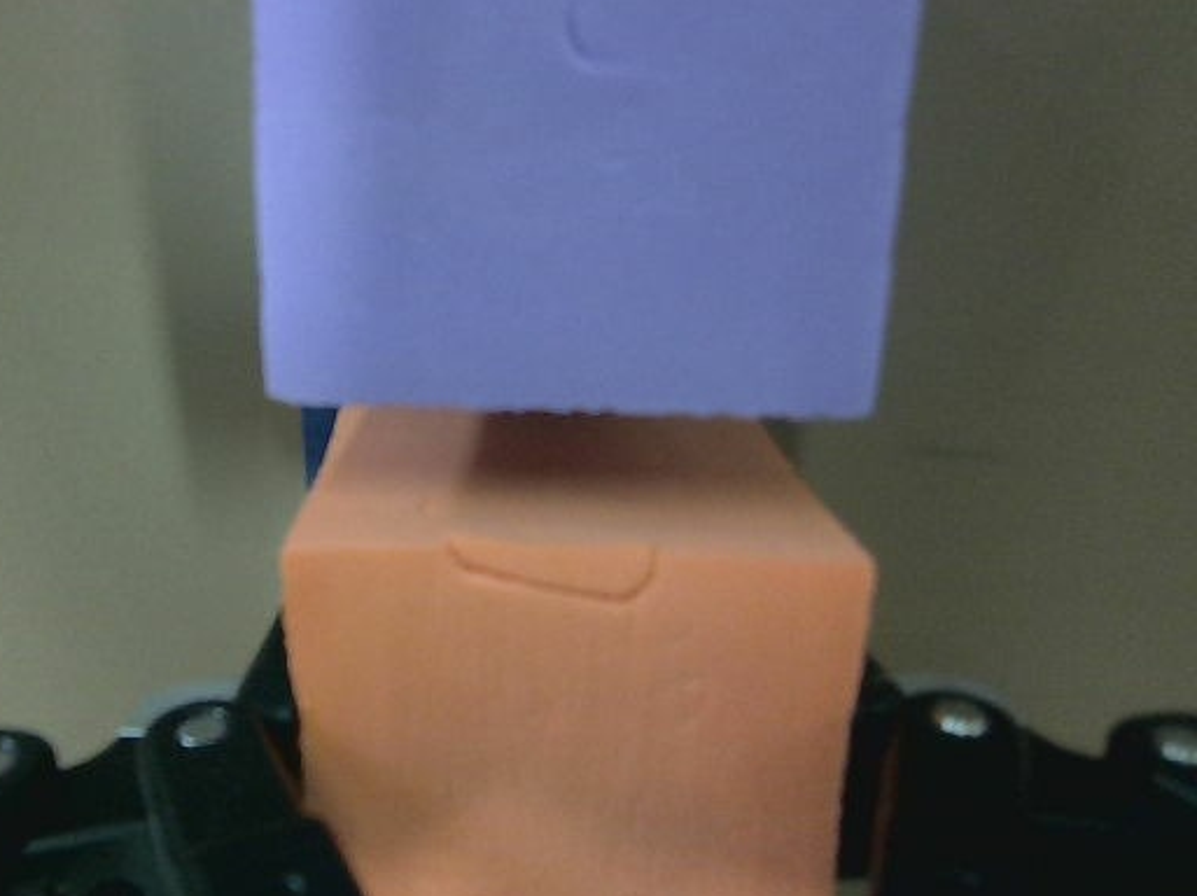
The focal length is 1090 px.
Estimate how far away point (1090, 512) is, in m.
0.167
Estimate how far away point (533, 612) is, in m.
0.111
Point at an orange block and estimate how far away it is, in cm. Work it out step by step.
Location: (582, 701)
Endpoints: (290, 659), (862, 659)
Size in pixels = 862 - 290 = 572 px
Physical size ≈ 5.8 cm
Depth = focal length × physical size / size in pixels = 1090 × 5.8 / 572 = 11.1 cm
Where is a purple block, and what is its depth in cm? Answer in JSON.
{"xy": [582, 92], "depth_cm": 9.7}
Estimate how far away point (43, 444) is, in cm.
17.6
